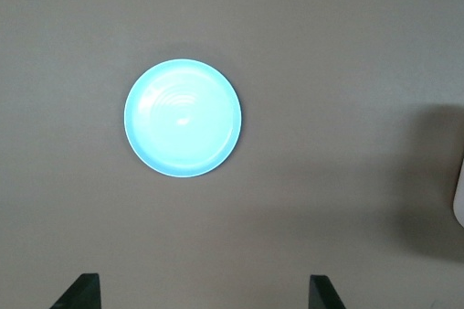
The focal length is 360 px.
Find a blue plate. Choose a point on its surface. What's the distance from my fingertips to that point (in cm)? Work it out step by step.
Where the fingertips would meet: pixel (204, 295), depth ≈ 16.4 cm
Blue plate: pixel (182, 109), depth ≈ 56.9 cm
Forward = object depth - fingertip depth = 56.9 - 16.4 = 40.5 cm
Right of the fingertips ≈ -6.1 cm
Down from the fingertips ≈ -14.6 cm
Total distance = sqrt(forward^2 + right^2 + down^2) = sqrt(40.5^2 + (-6.1)^2 + (-14.6)^2) = 43.5 cm
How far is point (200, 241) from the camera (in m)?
0.598
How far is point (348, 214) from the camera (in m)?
0.590
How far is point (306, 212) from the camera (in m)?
0.591
